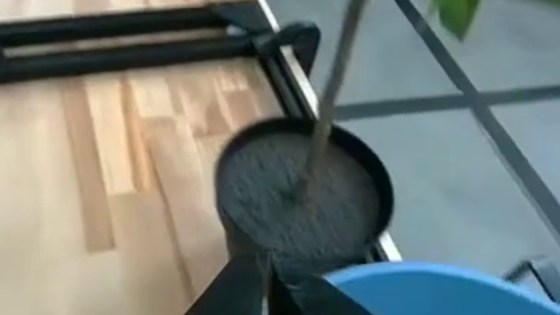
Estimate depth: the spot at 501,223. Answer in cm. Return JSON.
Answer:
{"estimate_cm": 153.4}
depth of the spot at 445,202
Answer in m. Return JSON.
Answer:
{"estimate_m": 1.547}
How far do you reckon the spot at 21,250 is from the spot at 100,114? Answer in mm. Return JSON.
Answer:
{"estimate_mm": 160}
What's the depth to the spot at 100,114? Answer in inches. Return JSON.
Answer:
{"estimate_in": 19.5}
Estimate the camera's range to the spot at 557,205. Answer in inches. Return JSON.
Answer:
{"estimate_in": 63.8}
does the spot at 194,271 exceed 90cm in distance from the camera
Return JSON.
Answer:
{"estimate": false}
